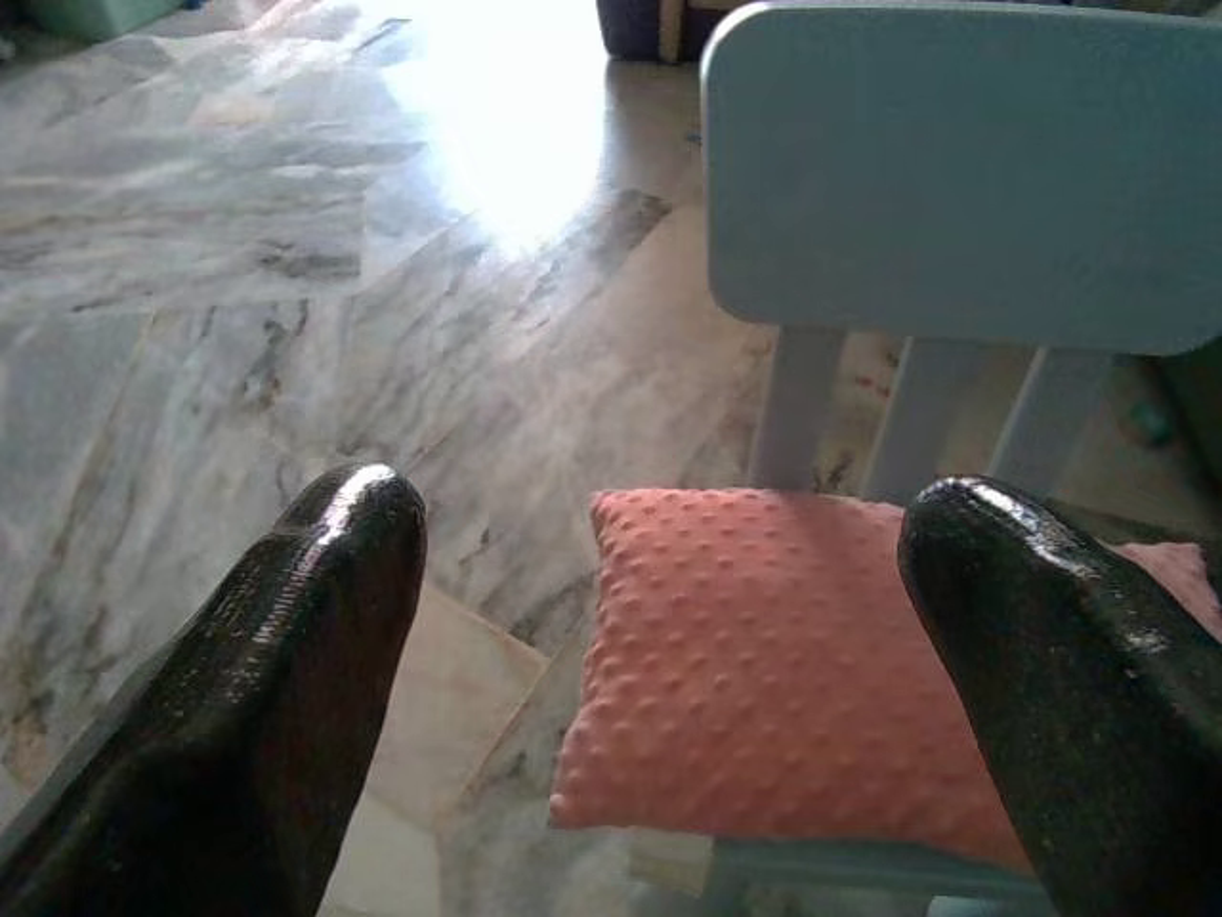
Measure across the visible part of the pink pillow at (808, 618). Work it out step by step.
Actual span ≈ 22.5 cm
Opposite edges: (789, 835), (820, 495)
Apparent span = √((820 − 789)² + (835 − 495)²) = 341 px
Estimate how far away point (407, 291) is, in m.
1.24
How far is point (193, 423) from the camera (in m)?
1.06
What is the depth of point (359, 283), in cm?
125.6
